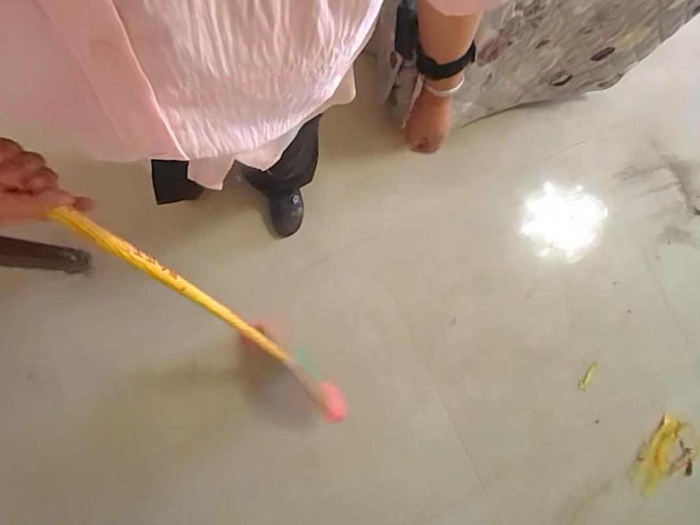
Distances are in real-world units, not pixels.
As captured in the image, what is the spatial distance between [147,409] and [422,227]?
3.381ft

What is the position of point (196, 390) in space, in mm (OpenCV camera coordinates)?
(-505, 427, 1417)

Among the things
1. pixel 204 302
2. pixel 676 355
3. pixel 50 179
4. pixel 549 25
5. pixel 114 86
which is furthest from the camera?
pixel 676 355

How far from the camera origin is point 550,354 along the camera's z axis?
47.43 inches

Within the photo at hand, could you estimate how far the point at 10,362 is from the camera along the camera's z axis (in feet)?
3.616

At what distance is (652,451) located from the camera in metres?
1.119

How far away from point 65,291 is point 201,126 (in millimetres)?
1235

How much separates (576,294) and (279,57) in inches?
50.20

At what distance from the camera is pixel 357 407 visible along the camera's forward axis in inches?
50.93

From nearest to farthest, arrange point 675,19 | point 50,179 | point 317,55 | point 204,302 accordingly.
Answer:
1. point 317,55
2. point 50,179
3. point 204,302
4. point 675,19

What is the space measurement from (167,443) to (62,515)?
28.9 cm

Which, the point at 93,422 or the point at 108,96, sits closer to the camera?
the point at 108,96

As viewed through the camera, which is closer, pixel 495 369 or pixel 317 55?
pixel 317 55

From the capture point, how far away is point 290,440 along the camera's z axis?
1428 millimetres

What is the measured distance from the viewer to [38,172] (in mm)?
387

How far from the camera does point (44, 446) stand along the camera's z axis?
1107 millimetres

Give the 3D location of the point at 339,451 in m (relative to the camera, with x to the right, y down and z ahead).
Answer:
(-0.029, 0.617, 1.339)

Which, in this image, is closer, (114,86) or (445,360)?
(114,86)

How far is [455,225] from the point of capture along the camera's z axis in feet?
4.311

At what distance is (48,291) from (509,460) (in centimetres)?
139.4

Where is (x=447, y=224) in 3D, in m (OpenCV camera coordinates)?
(0.326, -0.123, 1.317)

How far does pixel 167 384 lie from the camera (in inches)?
54.29

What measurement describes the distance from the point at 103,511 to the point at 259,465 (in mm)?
424
